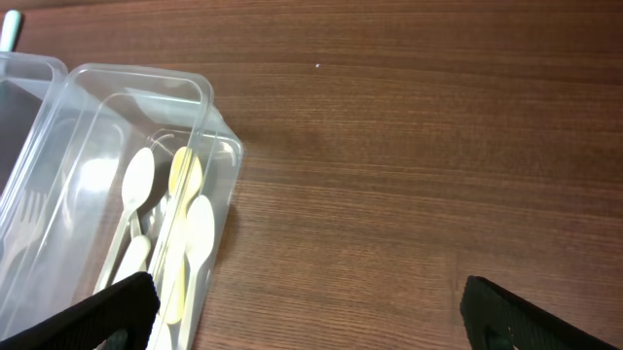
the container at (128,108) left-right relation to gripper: Left.
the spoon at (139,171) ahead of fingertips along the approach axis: 205 mm.
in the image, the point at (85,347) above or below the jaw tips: Below.
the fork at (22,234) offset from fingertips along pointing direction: 134 mm.
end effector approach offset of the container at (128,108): 223 mm.
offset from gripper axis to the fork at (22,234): Left: 230 mm and down: 77 mm.
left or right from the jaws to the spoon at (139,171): Left.
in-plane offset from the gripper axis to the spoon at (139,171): Left: 165 mm and down: 54 mm.
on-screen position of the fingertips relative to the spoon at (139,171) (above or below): Below.
